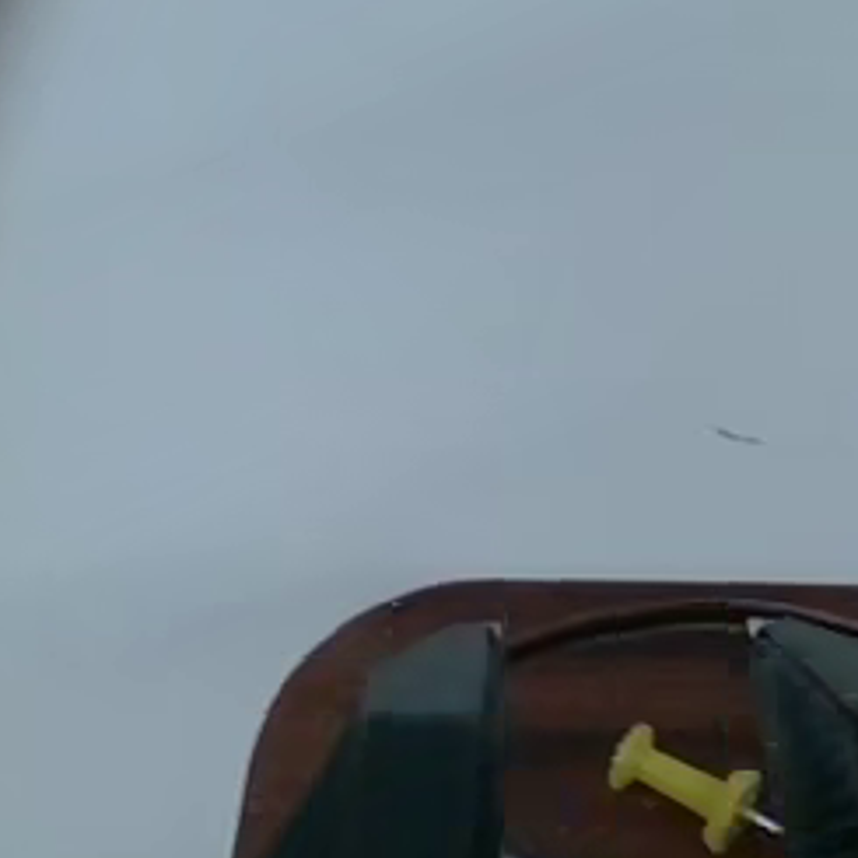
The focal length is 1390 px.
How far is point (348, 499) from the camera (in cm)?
16.4
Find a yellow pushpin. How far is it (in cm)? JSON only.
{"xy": [639, 765], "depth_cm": 13.7}
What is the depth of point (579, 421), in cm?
17.0
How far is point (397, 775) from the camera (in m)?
0.077
